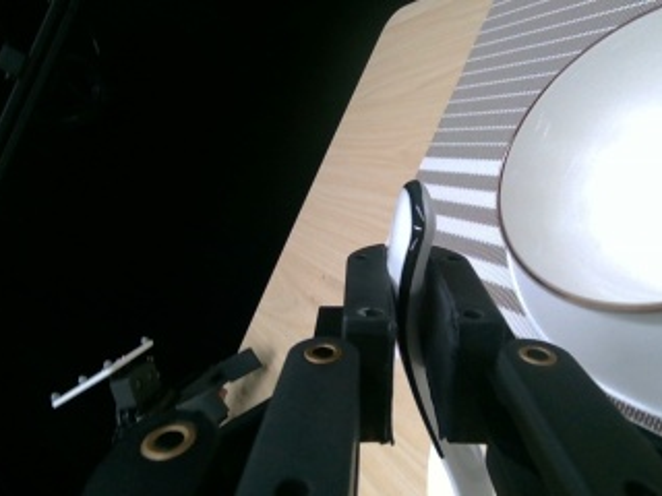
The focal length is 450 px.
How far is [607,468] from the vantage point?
4.4 cm

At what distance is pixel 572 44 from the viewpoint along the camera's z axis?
275 millimetres

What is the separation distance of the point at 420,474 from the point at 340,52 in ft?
3.490

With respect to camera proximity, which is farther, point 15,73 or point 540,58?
point 15,73

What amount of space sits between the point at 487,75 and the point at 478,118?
4.0 cm

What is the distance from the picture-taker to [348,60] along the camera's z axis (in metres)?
1.134

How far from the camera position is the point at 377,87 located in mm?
487

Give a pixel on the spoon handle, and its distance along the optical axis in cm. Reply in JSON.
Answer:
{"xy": [412, 271], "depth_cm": 8.6}

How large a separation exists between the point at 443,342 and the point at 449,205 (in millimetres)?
255

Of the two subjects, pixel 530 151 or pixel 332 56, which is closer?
pixel 530 151

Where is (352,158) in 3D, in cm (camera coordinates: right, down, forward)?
(2.4, -9.4, 47.1)

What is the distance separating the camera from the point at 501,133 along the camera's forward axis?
30.0 centimetres

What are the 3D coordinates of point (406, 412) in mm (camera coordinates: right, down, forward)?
(48, 104, 282)

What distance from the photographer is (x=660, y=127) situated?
0.175 m

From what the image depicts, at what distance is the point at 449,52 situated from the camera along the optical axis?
39.2 centimetres

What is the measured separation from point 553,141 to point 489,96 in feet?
0.508

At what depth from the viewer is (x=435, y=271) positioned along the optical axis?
8.7cm
